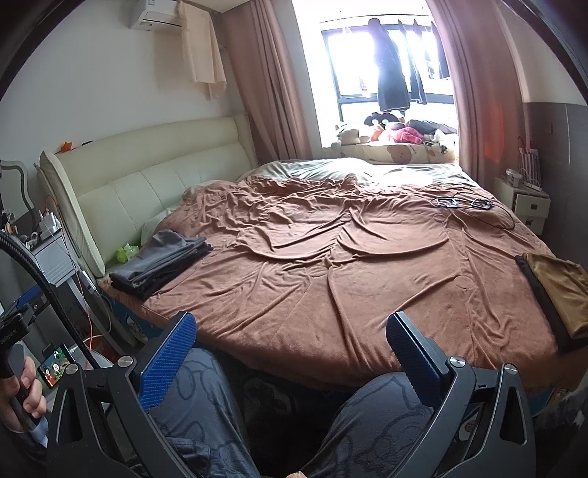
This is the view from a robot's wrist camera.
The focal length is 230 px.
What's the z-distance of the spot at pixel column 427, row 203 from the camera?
30.1 in
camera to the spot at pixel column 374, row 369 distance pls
11.7 in
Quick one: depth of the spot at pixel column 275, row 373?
15.0 in
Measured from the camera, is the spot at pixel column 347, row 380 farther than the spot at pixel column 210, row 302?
no
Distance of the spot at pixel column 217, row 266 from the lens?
28.1 in
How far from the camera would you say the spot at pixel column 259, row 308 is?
19.3 in
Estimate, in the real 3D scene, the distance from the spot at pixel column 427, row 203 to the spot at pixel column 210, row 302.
32.0 in
